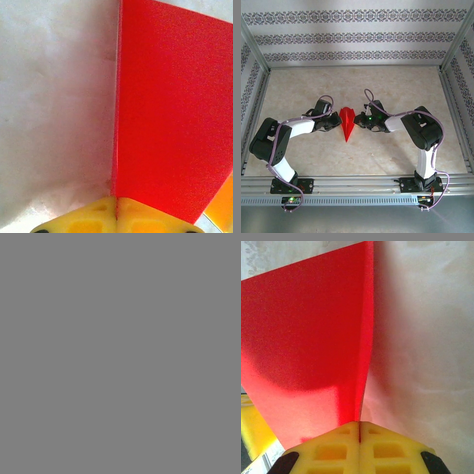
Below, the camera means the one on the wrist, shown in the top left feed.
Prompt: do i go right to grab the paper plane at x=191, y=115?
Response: Yes

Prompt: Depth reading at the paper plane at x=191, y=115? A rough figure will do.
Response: 4 inches or so.

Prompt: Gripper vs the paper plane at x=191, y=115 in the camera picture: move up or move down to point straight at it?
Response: Direction: up.

